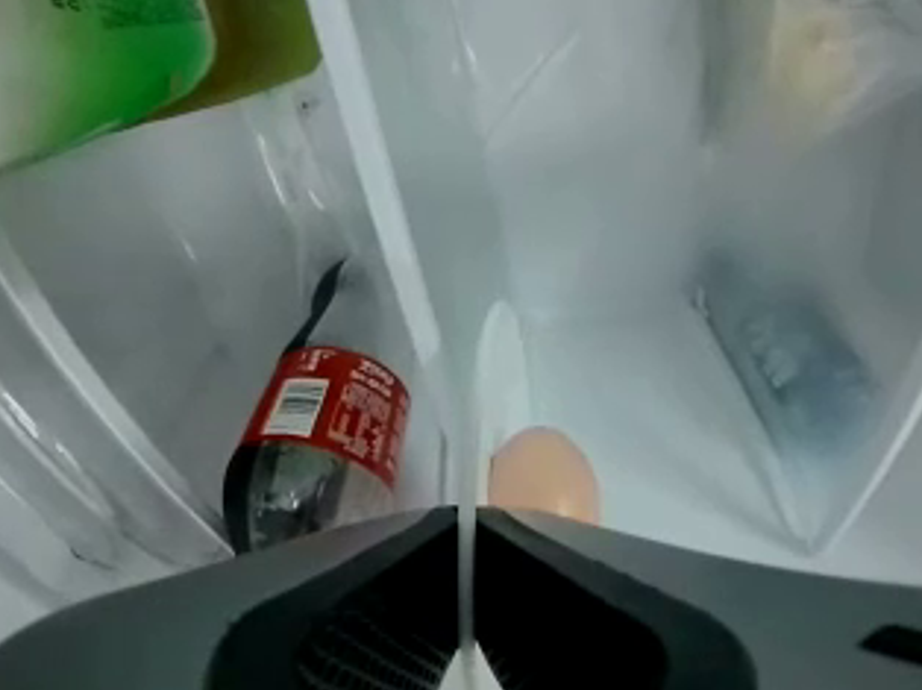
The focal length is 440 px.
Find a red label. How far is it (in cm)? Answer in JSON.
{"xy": [336, 400], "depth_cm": 25.7}
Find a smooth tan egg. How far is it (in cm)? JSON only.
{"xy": [544, 474], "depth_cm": 14.3}
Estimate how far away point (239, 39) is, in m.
0.16
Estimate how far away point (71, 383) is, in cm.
16.8
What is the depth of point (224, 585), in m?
0.06
